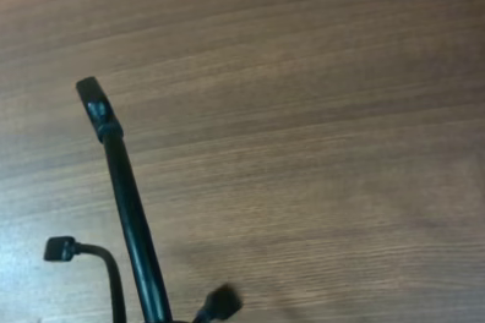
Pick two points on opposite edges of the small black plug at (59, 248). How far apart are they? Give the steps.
True size ~ 3.0 cm
Edges: (45, 248), (76, 248)
Size in the image = 76 - 45 = 31 px
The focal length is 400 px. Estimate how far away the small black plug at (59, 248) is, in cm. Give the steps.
Depth = focal length * true size / size in the image = 400 * 3.0 / 31 = 38.7 cm
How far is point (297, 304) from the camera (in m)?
0.31
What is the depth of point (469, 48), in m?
0.34
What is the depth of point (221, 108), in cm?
36.9
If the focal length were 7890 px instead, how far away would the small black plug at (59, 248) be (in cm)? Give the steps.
Depth = focal length * true size / size in the image = 7890 * 3.0 / 31 = 763.5 cm
